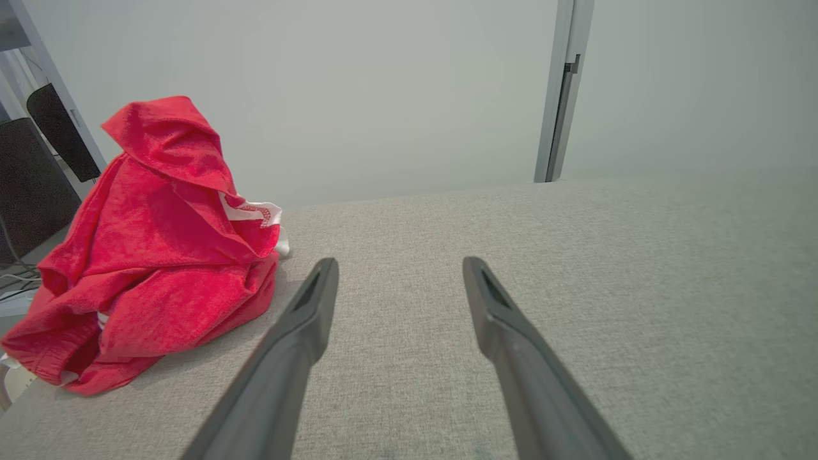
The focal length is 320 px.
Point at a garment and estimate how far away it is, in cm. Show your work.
Position in the image: (157, 270)
Endpoints: (103, 390), (219, 142)
Span in the image = √((219 - 103)² + (390 - 142)²) = 274 px
Physical span ≈ 18.9 cm
Depth = focal length · physical span / span in the image = 320 · 18.9 / 274 = 22.1 cm
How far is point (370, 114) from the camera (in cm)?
62.3
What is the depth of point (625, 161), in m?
0.697
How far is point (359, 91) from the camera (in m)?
0.600
